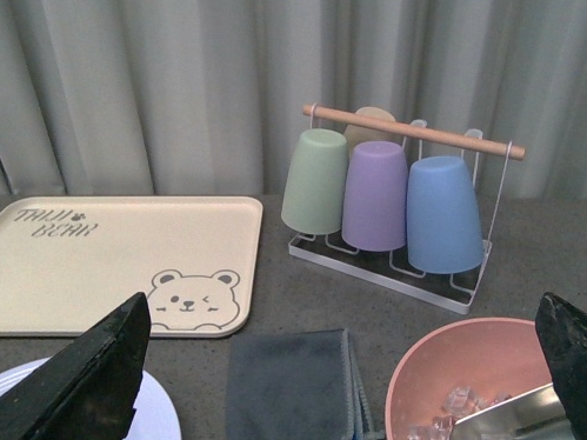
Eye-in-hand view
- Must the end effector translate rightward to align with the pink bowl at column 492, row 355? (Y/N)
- Y.
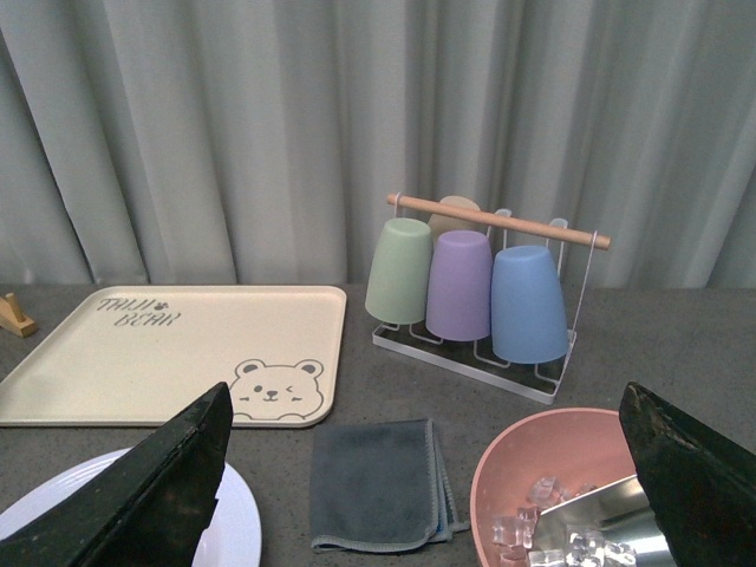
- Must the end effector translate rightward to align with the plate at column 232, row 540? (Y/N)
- N.
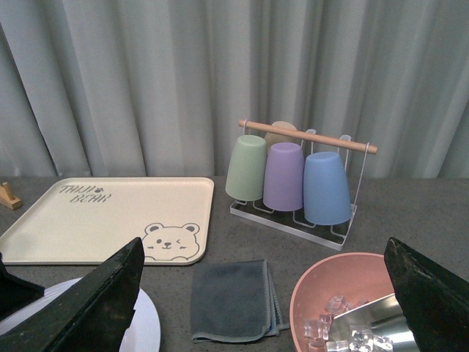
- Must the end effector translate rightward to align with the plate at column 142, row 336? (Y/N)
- N.
